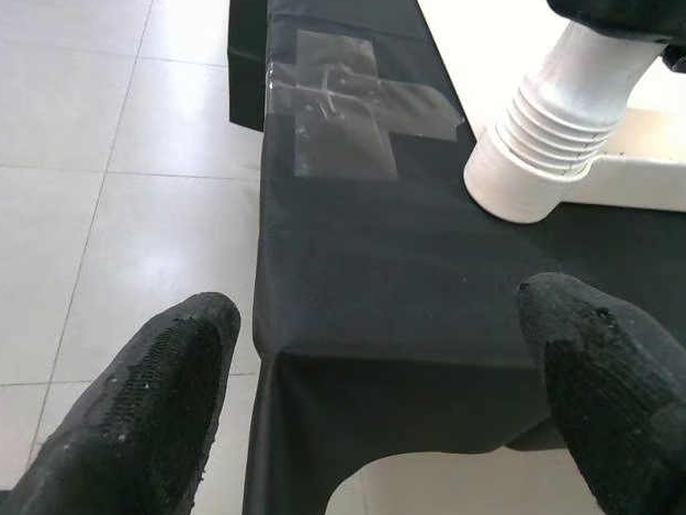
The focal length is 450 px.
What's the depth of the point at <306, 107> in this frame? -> 310 millimeters.
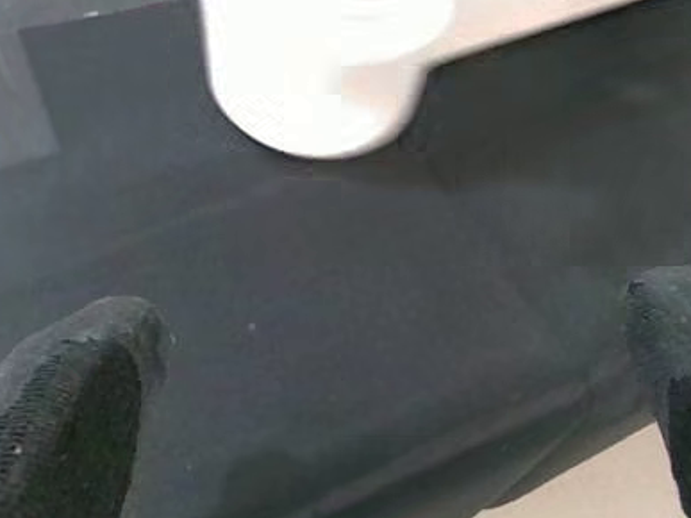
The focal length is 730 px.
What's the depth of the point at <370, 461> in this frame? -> 183 millimeters.
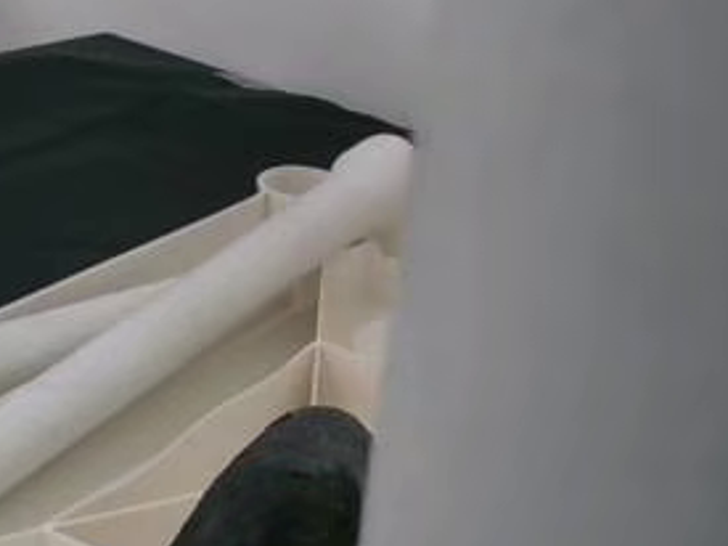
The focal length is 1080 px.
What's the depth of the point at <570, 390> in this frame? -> 55 millimeters.
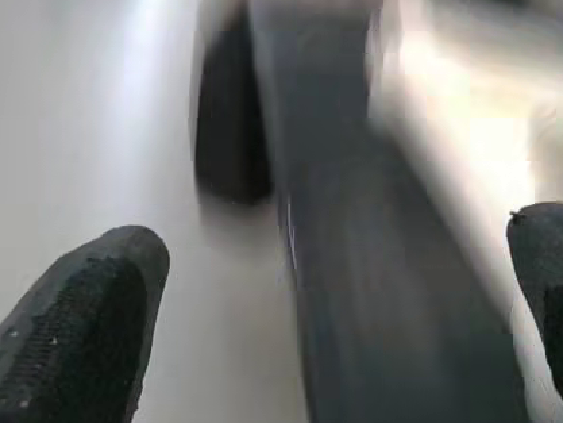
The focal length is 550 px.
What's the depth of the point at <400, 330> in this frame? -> 299 millimeters.
